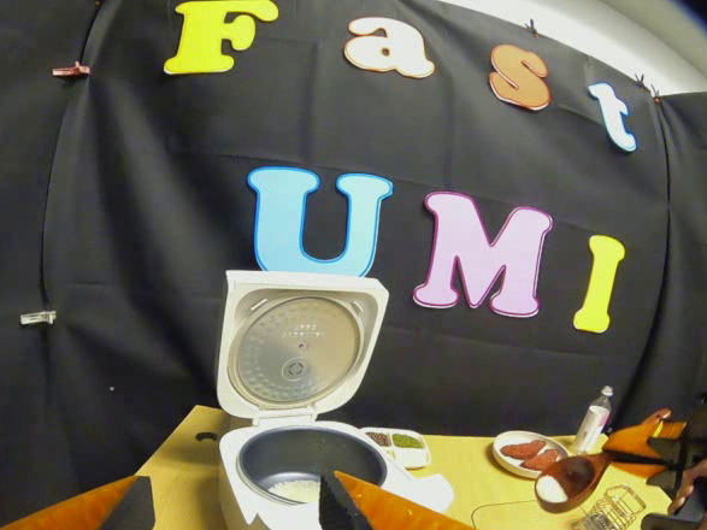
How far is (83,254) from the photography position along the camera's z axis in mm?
769

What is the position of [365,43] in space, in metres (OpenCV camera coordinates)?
(0.085, -0.655, 0.867)

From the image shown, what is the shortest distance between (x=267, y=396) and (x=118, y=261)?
1.879ft

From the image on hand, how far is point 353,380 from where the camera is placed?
1.947 ft

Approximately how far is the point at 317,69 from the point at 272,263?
574 millimetres

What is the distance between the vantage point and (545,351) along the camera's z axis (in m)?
0.943

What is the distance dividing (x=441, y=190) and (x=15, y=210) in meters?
0.993

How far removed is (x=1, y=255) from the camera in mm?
565

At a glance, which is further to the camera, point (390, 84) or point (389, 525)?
point (390, 84)

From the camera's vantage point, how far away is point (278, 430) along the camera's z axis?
51.5 cm

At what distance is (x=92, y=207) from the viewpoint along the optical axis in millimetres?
775

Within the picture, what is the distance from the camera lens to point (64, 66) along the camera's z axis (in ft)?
2.276

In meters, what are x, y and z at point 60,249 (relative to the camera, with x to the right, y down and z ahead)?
(-0.696, -0.064, 0.736)

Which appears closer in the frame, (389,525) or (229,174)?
(389,525)

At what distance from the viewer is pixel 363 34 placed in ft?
2.864

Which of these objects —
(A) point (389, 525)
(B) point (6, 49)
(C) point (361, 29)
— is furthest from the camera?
(C) point (361, 29)

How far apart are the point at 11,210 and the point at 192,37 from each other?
688 millimetres

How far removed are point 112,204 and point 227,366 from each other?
24.12 inches

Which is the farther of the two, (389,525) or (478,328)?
(478,328)

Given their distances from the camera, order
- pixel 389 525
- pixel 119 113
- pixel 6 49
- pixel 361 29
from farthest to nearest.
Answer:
pixel 361 29 > pixel 119 113 > pixel 6 49 > pixel 389 525

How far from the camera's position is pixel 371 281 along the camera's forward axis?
0.543 meters

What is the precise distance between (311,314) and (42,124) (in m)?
0.842

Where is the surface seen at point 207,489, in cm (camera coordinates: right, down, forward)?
(-21.9, 42.9, 50.8)
